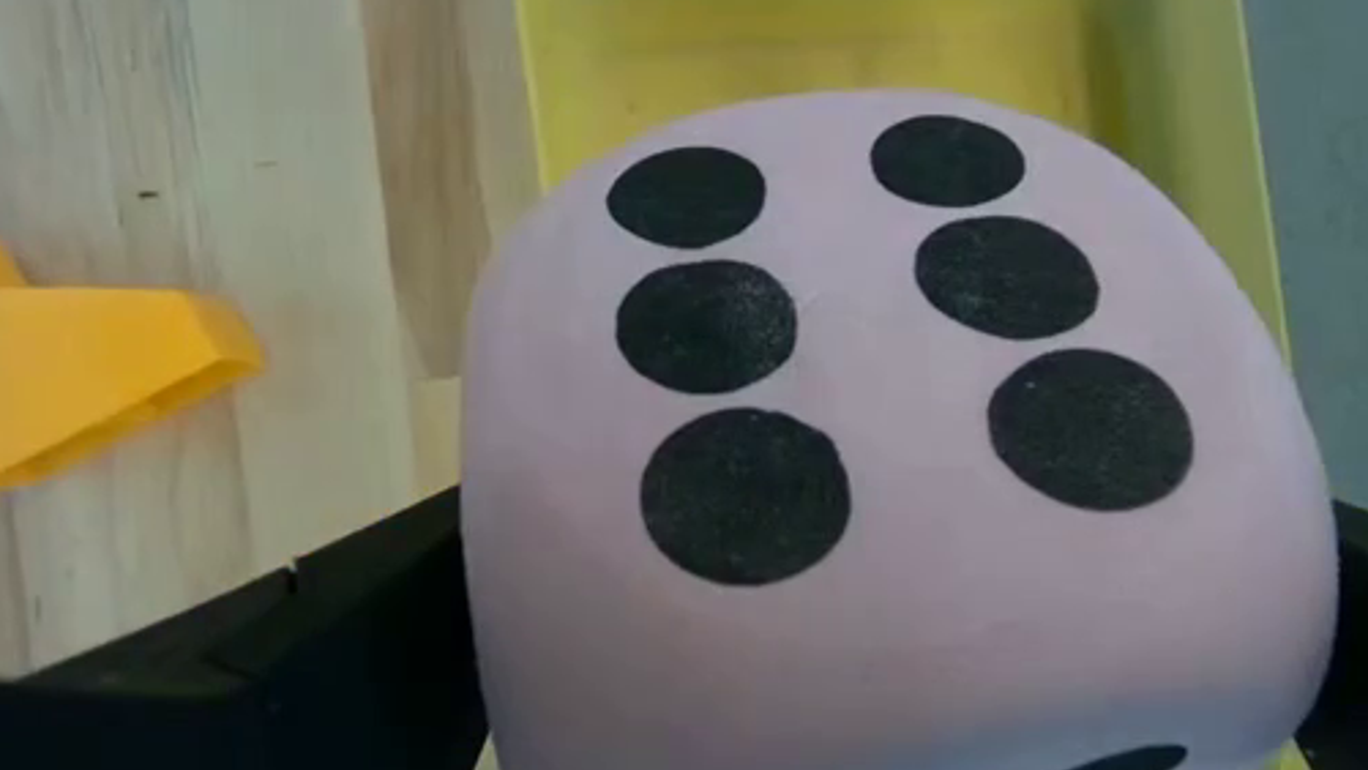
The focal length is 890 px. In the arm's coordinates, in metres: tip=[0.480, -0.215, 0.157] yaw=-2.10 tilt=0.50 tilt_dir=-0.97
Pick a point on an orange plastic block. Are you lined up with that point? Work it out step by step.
Orange plastic block: at (64, 372)
Where the gripper would land: (884, 499)
Gap right in the picture ≈ -0.155 m
Gap up in the picture ≈ 0.019 m
Picture right, in the arm's axes = (cos(yaw), sin(yaw)) = (cos(-2.10), sin(-2.10)) = (-0.505, -0.863)
Picture up, in the arm's axes = (-sin(yaw), cos(yaw)) = (0.863, -0.505)
Move = gap right · picture right + gap up · picture up = -0.155 · (-0.505, -0.863) + 0.019 · (0.863, -0.505) = (0.095, 0.124) m
Target = tip + move = (0.480, -0.215) + (0.095, 0.124) = (0.575, -0.091) m
Length of the move = √(0.095² + 0.124²) = 0.156 m
Lined up (within 0.02 m)? 0.156 ≥ 0.02, so no
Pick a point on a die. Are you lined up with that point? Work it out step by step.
Die: at (880, 509)
Where the gripper would land: (884, 499)
Gap right in the picture ≈ -0.013 m
Gap up in the picture ≈ 0.002 m
Picture right, in the arm's axes = (cos(yaw), sin(yaw)) = (cos(-2.10), sin(-2.10)) = (-0.505, -0.863)
Picture up, in the arm's axes = (-sin(yaw), cos(yaw)) = (0.863, -0.505)
Move = gap right · picture right + gap up · picture up = -0.013 · (-0.505, -0.863) + 0.002 · (0.863, -0.505) = (0.008, 0.010) m
Target = tip + move = (0.480, -0.215) + (0.008, 0.010) = (0.488, -0.205) m
Length of the move = √(0.008² + 0.010²) = 0.013 m
Lined up (within 0.02 m)? 0.013 < 0.02, so yes
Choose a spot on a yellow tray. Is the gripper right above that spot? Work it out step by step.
Yellow tray: at (744, 17)
Where the gripper would land: (884, 499)
Gap right in the picture ≈ 0.006 m (as if seen from straight overhead; perspective puts the point's pixel left of the landing spot)
Gap up in the picture ≈ 0.129 m
Picture right, in the arm's axes = (cos(yaw), sin(yaw)) = (cos(-2.10), sin(-2.10)) = (-0.505, -0.863)
Picture up, in the arm's axes = (-sin(yaw), cos(yaw)) = (0.863, -0.505)
Move = gap right · picture right + gap up · picture up = 0.006 · (-0.505, -0.863) + 0.129 · (0.863, -0.505) = (0.108, -0.070) m
Target = tip + move = (0.480, -0.215) + (0.108, -0.070) = (0.588, -0.285) m
Length of the move = √(0.108² + (-0.070)²) = 0.129 m
Lined up (within 0.02 m)? 0.129 ≥ 0.02, so no
